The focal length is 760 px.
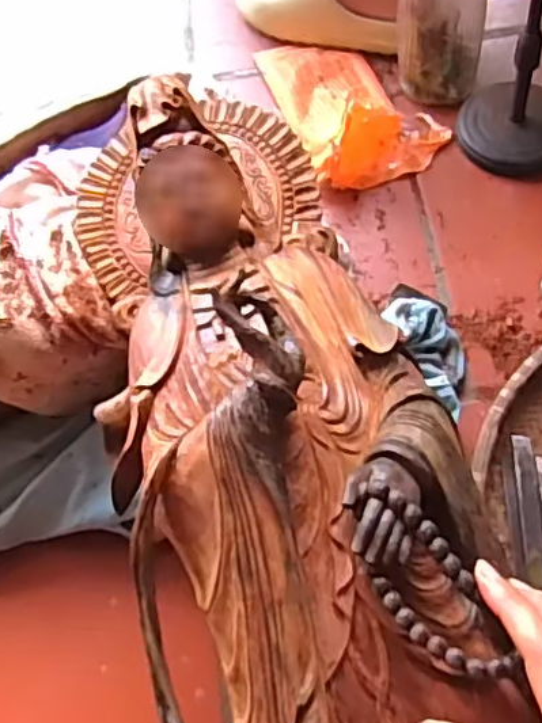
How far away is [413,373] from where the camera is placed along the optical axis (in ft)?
1.442

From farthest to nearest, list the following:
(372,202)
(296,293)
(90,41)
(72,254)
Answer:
(90,41)
(372,202)
(72,254)
(296,293)

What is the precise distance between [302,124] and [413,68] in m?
0.126

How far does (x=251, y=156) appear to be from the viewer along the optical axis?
55.4cm

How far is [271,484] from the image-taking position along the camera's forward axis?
1.154ft

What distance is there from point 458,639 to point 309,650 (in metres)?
0.071

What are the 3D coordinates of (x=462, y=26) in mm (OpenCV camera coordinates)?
(192, -337, 731)

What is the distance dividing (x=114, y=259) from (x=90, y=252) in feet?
0.058

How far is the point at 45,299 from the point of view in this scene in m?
0.530

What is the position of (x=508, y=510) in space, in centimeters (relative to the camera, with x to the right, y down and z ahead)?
(17.7, 11.1, 56.5)

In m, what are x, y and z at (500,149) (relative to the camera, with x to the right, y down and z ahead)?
(0.223, -0.206, 0.714)

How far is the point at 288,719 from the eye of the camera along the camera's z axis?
13.47 inches

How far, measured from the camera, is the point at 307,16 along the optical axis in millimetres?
802

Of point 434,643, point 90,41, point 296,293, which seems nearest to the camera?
point 434,643

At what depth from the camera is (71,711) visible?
22.46 inches

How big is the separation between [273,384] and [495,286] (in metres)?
0.376

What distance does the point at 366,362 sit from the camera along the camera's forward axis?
43.6 cm

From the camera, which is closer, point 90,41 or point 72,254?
point 72,254

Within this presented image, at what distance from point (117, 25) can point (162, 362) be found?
1.978ft

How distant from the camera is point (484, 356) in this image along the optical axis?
0.638 meters

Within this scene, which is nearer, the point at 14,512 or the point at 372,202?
the point at 14,512

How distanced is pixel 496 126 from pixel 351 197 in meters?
0.160
